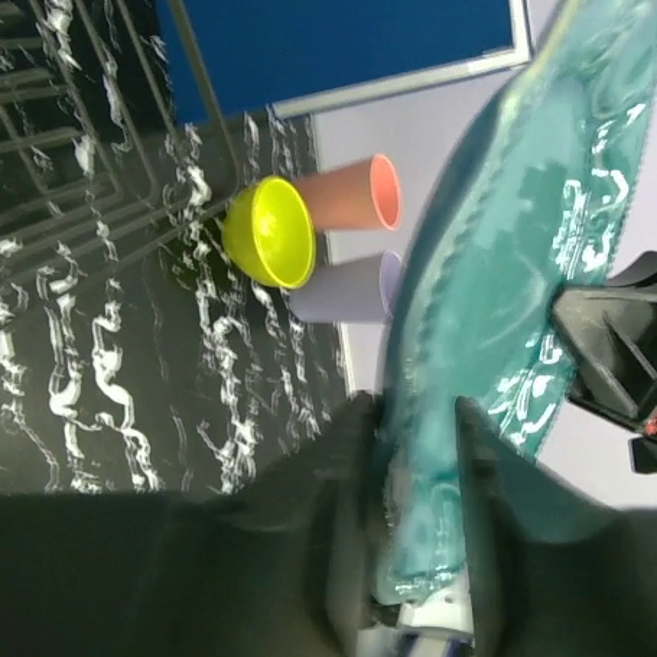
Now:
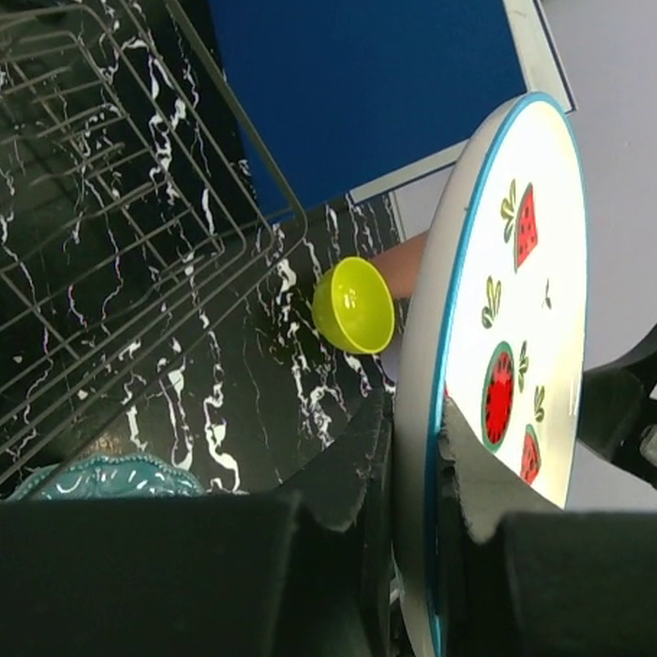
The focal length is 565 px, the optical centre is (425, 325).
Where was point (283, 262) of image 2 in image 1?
[195, 169]
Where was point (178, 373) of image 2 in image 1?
[63, 285]
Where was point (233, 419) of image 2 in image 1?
[127, 346]
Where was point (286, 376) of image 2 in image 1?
[189, 302]
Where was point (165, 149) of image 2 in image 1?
[60, 0]
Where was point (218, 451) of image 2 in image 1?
[108, 381]
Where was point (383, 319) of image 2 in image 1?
[300, 252]
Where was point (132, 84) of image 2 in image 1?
out of view
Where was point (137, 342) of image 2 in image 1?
[12, 242]
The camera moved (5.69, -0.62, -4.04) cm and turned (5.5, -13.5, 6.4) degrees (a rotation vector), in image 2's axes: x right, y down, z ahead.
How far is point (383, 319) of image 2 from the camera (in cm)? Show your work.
Match in image 1: (300, 252)
Lens distortion: small
Corrected for the turn = (300, 252) rotated by (-5.5, 13.5, -6.4) degrees = (431, 314)
Shift in x = 431 - 383 = 48 px
Pixels from centre = 431 - 425 = 6 px
Depth = (focal length * move right - pixels from centre * move ahead) / shift = (565 * 5.69 - 6 * (-4.04)) / 48 = (3214.85 - (-24.24)) / 48 = 3239.09 / 48 = 67.5 cm
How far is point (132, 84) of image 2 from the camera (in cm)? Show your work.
Match in image 1: out of view, so can't triangulate
Depth by eye: about 51.2 cm
